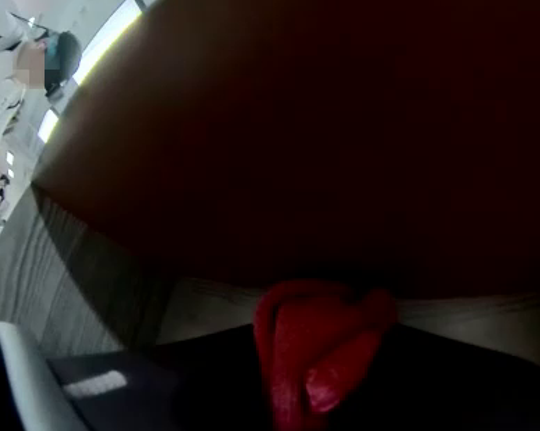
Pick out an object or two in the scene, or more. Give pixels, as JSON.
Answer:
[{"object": "red cloth", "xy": [315, 363]}]

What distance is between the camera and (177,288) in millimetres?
174

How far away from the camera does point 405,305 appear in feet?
0.31

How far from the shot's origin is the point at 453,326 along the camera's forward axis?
7.6 centimetres

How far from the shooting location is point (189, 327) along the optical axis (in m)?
0.15

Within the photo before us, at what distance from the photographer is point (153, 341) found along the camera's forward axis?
153mm

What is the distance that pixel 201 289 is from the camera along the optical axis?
0.535 feet
